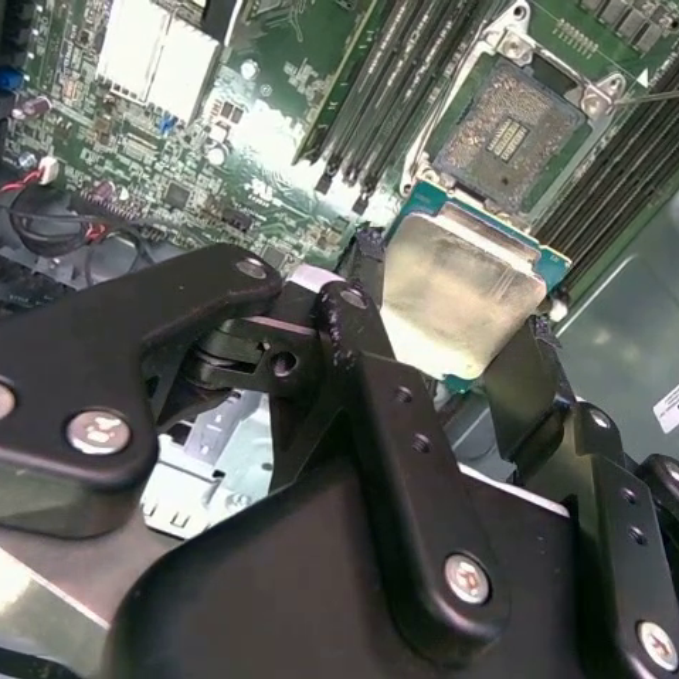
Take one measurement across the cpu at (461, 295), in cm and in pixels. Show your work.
Actual size ≈ 4.1 cm
Edges: (386, 253), (518, 328)
Apparent size = √((518 - 386)² + (328 - 253)²) = 152 px
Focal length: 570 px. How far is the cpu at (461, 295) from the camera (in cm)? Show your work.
Distance from the camera = focal length · actual size / apparent size = 570 · 4.1 / 152 = 15.4 cm
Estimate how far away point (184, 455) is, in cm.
29.6
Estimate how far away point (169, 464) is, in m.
0.30
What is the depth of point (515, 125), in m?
0.27
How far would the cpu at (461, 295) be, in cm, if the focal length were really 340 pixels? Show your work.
Distance from the camera = focal length · actual size / apparent size = 340 · 4.1 / 152 = 9.2 cm
